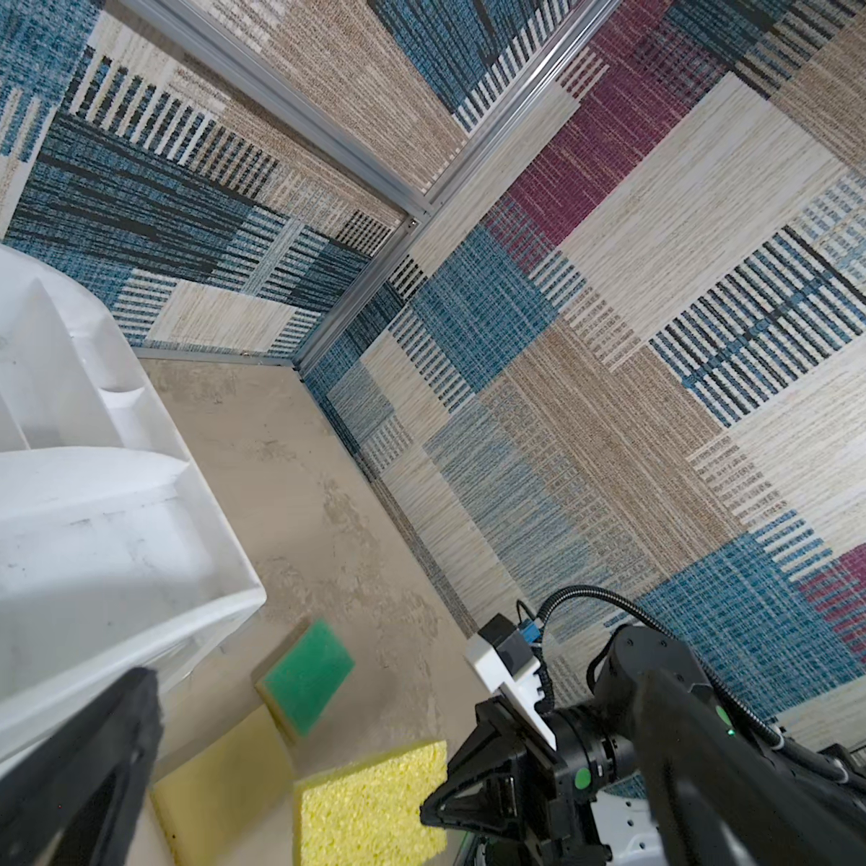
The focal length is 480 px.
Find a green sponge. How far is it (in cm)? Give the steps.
Pixel: (297, 687)
Edge pixels: (273, 716), (342, 645)
Span in pixels = √((342 - 273)² + (716 - 645)²) = 99 px
Actual span ≈ 11.4 cm
Distance from the camera = focal length × actual span / span in pixels = 480 × 11.4 / 99 = 55.3 cm
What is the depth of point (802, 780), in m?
0.355
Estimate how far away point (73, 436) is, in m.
0.277
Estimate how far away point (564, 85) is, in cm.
76.2
